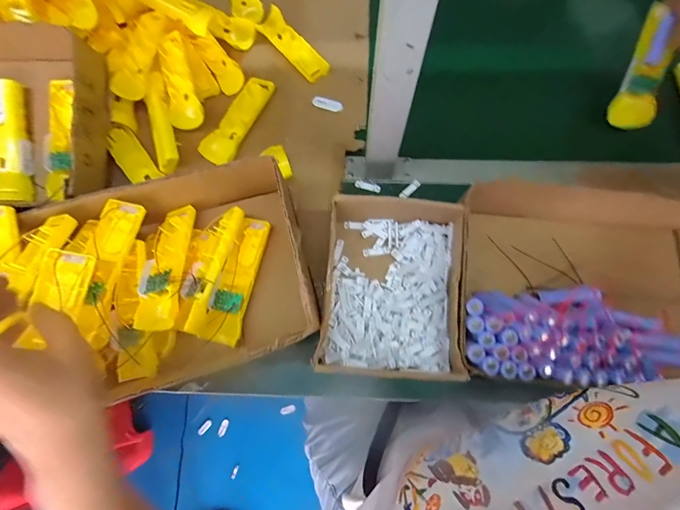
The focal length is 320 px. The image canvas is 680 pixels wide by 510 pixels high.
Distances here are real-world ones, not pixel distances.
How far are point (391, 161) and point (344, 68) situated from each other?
7.69 inches

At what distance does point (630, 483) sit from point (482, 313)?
0.178 metres

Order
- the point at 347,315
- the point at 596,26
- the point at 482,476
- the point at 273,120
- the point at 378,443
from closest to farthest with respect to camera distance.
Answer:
the point at 482,476
the point at 347,315
the point at 378,443
the point at 273,120
the point at 596,26

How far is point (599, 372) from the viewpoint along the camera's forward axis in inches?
13.34

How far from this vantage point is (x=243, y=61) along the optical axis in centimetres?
53.6

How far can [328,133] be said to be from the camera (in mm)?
506

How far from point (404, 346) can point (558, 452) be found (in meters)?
0.176

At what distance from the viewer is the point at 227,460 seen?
103.1cm

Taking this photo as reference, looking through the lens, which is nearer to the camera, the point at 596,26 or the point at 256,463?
the point at 596,26

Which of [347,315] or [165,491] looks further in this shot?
[165,491]

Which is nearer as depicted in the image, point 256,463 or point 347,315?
point 347,315

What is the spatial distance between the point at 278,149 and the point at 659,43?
1.717 feet

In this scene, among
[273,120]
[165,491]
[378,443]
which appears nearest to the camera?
[378,443]

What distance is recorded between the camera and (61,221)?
0.371 meters

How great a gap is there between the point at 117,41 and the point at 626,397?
73.9 cm

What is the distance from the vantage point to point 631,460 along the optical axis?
7.85 inches

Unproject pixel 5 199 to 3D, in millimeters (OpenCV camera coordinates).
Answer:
(-462, -77, 441)

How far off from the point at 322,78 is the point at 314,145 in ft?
0.375

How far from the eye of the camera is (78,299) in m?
0.333

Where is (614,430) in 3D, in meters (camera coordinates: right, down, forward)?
(0.186, 0.119, 0.217)

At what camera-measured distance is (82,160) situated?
410mm

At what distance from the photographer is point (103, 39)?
47.8cm

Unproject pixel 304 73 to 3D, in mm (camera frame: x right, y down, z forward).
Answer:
(-58, -299, 525)
